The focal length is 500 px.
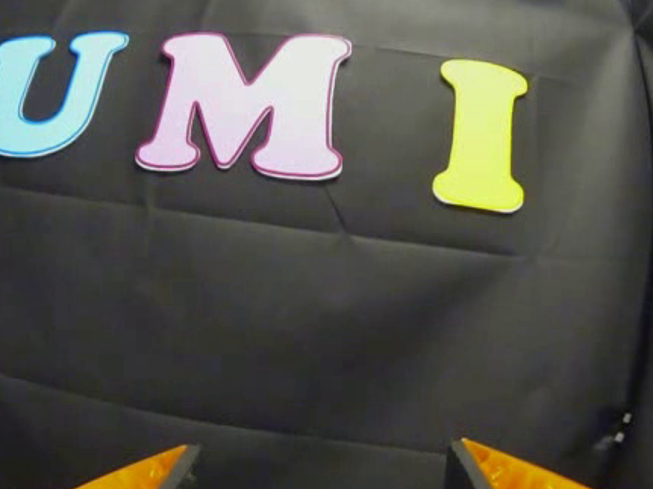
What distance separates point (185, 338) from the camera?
0.761 m

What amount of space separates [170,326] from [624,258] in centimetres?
79.0

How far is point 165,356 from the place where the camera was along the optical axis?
2.479ft

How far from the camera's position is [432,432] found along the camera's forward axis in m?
0.727

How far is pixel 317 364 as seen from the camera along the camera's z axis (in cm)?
75.2

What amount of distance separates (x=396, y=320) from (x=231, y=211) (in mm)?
333

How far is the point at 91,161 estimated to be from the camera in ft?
2.703

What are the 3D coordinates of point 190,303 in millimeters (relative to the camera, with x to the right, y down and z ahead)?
(-219, 109, 772)

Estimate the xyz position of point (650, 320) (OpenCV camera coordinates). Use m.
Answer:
(0.576, 0.156, 0.741)

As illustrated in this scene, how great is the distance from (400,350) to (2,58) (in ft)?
3.610

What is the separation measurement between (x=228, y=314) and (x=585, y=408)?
2.084 feet

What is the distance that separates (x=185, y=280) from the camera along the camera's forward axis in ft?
2.557

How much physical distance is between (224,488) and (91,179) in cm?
65.2

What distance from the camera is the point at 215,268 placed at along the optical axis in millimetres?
783

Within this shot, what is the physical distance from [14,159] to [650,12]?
134.8 cm

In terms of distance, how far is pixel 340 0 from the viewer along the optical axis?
0.876 meters

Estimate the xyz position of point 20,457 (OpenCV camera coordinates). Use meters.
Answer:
(-0.565, 0.453, 0.709)

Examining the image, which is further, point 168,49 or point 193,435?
point 168,49

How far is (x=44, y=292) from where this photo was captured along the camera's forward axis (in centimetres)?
77.7

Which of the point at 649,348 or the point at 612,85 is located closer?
the point at 649,348
